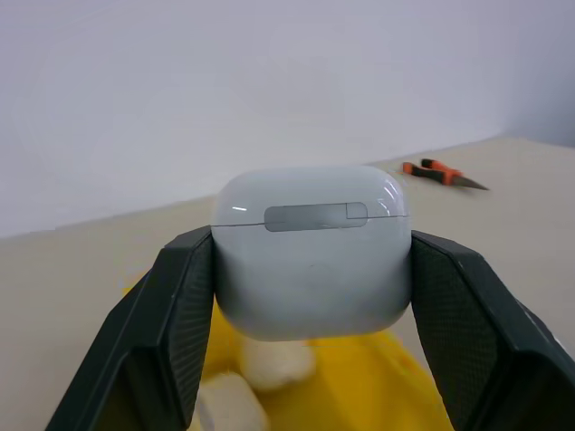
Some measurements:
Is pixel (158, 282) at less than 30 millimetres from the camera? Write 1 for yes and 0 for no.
0
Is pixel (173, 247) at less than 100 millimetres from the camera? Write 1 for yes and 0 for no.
1
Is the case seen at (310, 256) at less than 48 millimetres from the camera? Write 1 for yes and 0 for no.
0
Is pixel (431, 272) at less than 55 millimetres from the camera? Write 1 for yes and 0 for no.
0
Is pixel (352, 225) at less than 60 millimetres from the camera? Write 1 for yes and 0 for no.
0
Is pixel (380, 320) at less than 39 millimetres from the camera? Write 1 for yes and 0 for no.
0
